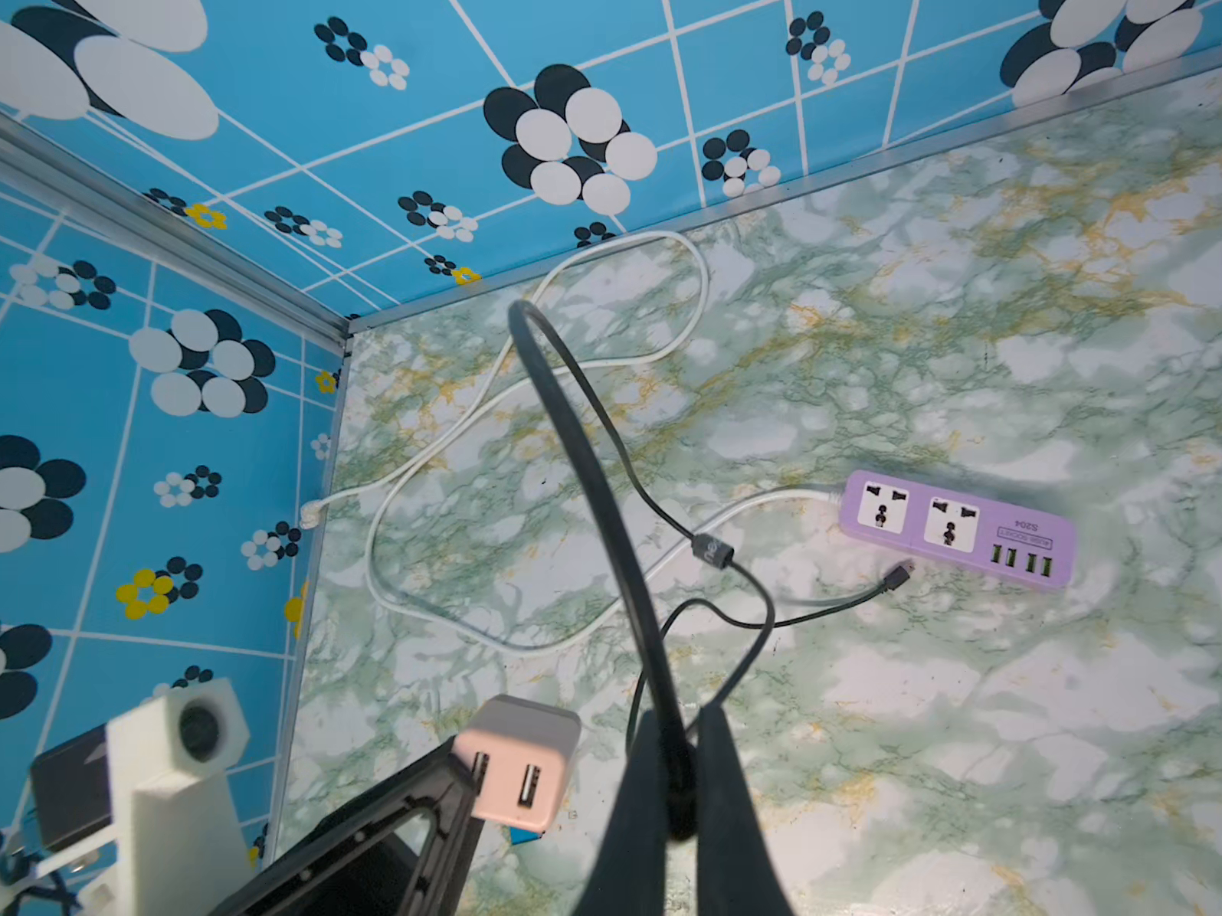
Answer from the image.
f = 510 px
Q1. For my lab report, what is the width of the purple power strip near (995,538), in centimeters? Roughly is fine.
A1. about 5 centimeters

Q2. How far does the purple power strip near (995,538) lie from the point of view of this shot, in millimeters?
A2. about 376 millimeters

